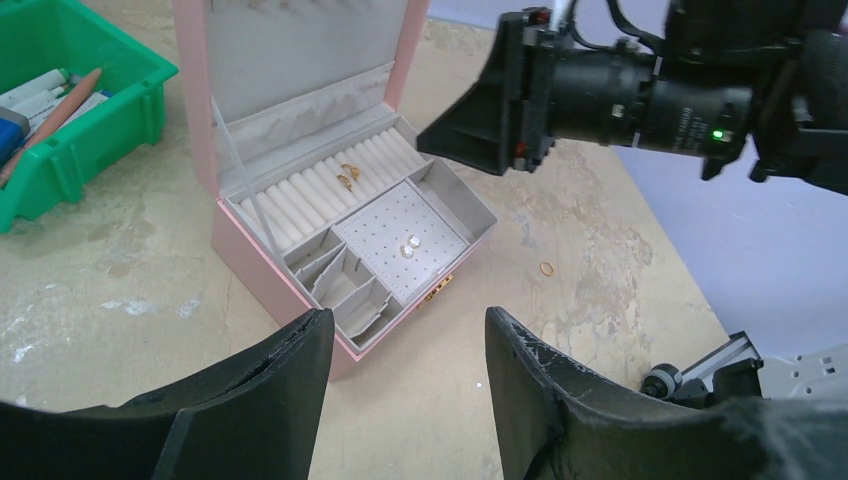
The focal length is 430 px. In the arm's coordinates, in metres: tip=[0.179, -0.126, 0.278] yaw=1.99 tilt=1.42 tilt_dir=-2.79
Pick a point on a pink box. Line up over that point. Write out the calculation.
Pink box: at (235, 255)
Going straight down, the gripper lands at: (274, 434)
Offset right in the picture ≈ -0.065 m
Offset up in the picture ≈ 0.134 m
Picture right, in the arm's axes = (cos(yaw), sin(yaw)) = (cos(1.99), sin(1.99)) = (-0.407, 0.913)
Picture up, in the arm's axes = (-sin(yaw), cos(yaw)) = (-0.913, -0.407)
Move = offset right × picture right + offset up × picture up = -0.065 × (-0.407, 0.913) + 0.134 × (-0.913, -0.407) = (-0.096, -0.114) m
Target = tip + move = (0.179, -0.126) + (-0.096, -0.114) = (0.083, -0.240) m
Length of the move = √((-0.096)² + (-0.114)²) = 0.149 m
Lined up before moving (within 0.02 m)? 0.149 ≥ 0.02, so no
